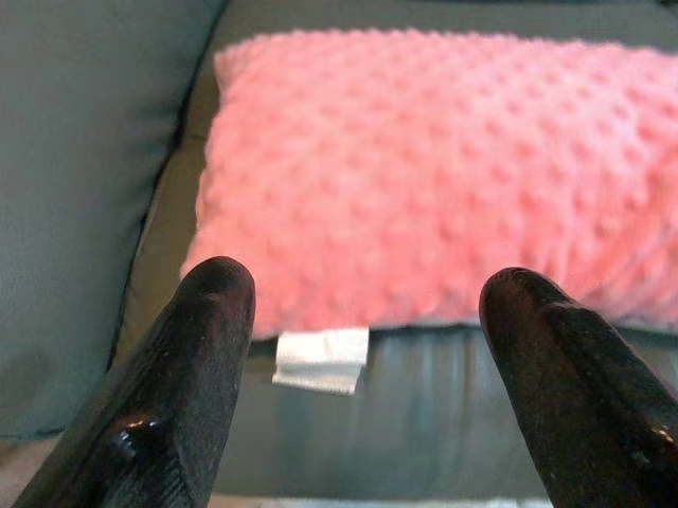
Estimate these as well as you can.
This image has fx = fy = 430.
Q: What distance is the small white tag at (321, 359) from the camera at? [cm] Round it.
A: Close to 21 cm.
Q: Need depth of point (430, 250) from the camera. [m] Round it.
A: Maybe 0.21 m.
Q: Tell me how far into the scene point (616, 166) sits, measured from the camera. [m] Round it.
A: It's roughly 0.22 m from the lens.
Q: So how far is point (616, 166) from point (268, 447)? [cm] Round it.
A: The distance is about 26 cm.
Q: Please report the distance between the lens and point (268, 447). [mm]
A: About 272 mm.
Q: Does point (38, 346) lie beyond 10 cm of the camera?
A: yep
